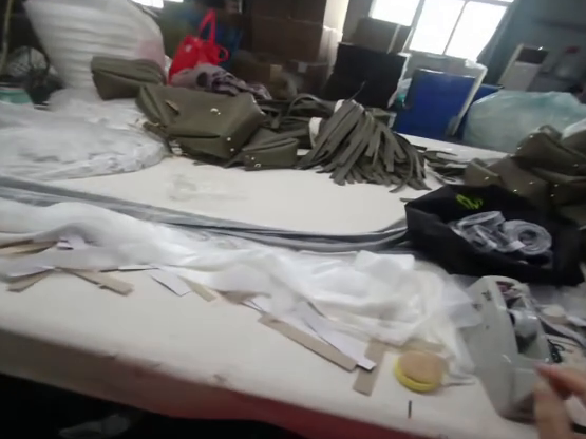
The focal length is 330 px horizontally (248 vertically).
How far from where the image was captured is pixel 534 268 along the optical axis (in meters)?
0.556

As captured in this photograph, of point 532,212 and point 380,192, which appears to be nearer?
point 532,212

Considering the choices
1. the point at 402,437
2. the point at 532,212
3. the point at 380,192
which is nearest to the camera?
the point at 402,437

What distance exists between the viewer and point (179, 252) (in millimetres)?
559

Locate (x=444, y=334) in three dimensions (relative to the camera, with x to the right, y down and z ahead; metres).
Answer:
(0.210, 0.211, 0.421)

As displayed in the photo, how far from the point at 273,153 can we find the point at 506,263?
674mm

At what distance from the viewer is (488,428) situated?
1.063 feet

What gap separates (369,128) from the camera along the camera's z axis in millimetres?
1063

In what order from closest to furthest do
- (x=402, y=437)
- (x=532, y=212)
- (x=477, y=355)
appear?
(x=402, y=437) → (x=477, y=355) → (x=532, y=212)

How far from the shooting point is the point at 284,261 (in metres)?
0.529

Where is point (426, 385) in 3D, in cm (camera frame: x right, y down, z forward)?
(16.0, 26.4, 36.0)

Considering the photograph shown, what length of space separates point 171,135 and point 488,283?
2.997 feet

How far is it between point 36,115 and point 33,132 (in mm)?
61

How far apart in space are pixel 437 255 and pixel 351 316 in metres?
0.250

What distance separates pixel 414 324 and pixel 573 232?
53.5 cm

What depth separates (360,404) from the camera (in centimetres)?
34.6

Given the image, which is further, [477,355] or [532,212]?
[532,212]

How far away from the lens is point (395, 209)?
2.691ft

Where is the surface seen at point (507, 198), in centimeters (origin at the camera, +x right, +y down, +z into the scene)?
(51.5, -6.5, 74.7)

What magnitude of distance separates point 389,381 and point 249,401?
0.168 m

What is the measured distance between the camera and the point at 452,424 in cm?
32.7

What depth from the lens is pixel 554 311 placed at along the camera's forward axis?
1.707ft
